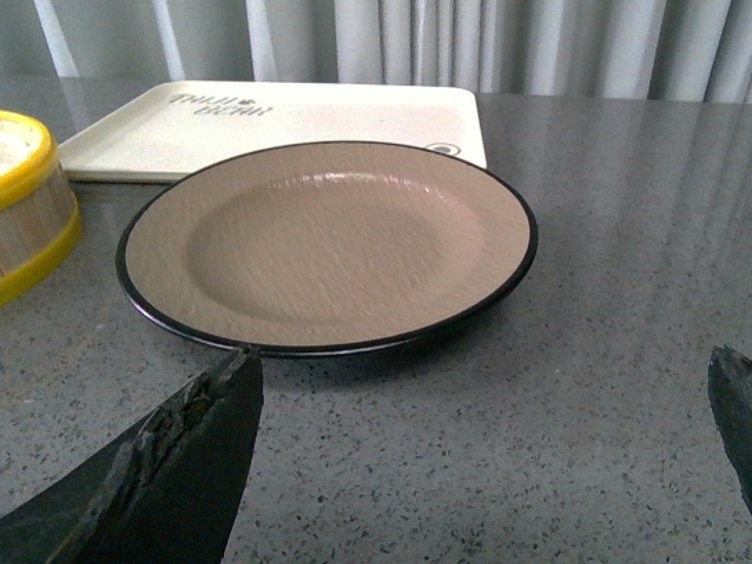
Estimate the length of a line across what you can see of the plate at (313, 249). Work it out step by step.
Physical size ≈ 21.0 cm
Opposite edges: (118, 269), (535, 227)
Size in pixels = √((535 − 118)² + (269 − 227)²) = 419 px
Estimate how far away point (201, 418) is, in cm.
7.9
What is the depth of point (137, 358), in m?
0.28
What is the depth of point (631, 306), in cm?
32.3
